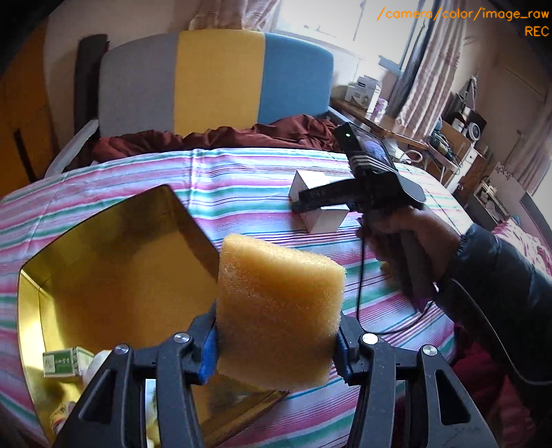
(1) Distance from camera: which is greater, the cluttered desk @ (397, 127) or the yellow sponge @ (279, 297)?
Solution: The cluttered desk
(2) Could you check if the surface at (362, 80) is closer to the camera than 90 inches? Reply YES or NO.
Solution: YES
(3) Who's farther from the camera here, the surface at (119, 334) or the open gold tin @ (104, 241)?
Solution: The open gold tin @ (104, 241)
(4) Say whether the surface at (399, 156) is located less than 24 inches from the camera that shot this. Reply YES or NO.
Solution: NO
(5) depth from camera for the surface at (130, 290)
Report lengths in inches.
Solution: 8.2 inches
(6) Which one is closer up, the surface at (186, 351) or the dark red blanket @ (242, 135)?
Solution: The surface at (186, 351)
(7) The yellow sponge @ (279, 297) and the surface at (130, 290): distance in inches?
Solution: 8.5 inches
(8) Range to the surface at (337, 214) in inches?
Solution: 12.0 inches
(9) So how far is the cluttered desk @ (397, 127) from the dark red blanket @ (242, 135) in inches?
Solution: 45.0 inches
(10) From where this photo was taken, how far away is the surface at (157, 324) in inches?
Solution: 7.6 inches
